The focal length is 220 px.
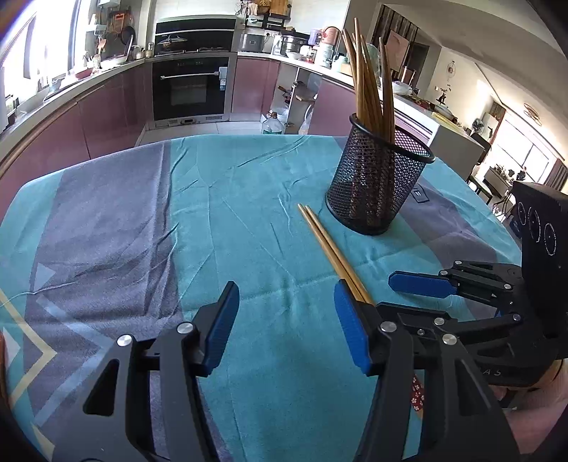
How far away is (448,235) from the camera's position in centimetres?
23.5

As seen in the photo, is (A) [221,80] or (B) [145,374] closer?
(B) [145,374]

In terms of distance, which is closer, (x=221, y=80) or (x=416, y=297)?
(x=416, y=297)

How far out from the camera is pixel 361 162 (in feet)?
0.553

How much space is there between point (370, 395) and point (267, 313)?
91 mm

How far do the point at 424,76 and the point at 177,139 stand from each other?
15.546 ft

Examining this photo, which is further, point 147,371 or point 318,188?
point 318,188

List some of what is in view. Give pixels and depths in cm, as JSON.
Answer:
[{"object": "bench", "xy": [107, 220], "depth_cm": 15.1}]

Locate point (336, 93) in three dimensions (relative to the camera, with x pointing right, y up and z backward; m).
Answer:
(0.266, 0.723, -0.993)

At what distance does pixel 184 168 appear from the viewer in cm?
21.6

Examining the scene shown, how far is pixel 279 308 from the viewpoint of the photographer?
0.456 ft

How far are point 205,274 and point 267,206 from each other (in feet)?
0.295

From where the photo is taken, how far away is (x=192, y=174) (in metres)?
0.213

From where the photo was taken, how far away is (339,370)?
11.4 cm

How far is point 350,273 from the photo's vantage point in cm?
16.8

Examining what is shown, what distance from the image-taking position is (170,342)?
0.209 ft

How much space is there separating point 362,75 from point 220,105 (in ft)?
7.130

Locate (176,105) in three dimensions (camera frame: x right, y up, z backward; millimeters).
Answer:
(-1076, 1203, -1695)
